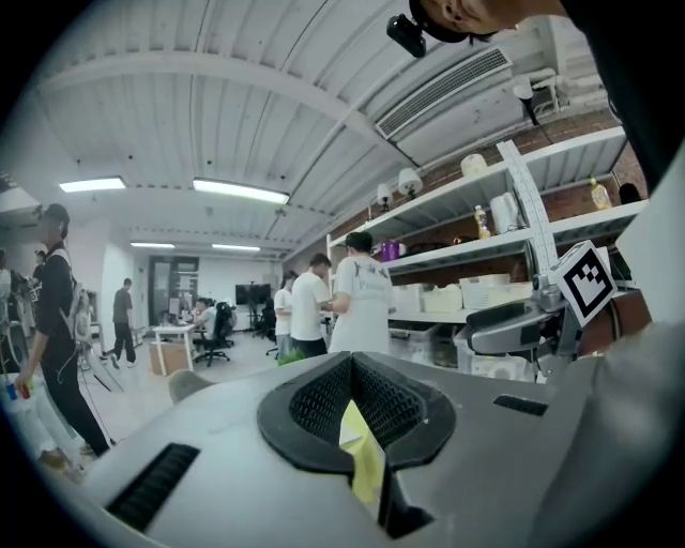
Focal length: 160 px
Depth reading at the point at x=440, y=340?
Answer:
1.03m
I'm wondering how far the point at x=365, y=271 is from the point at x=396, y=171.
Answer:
1.84m
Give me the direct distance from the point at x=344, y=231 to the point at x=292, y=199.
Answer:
1.12m
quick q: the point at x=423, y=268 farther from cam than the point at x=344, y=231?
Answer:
No
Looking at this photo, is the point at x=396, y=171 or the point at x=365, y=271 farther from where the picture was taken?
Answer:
The point at x=396, y=171
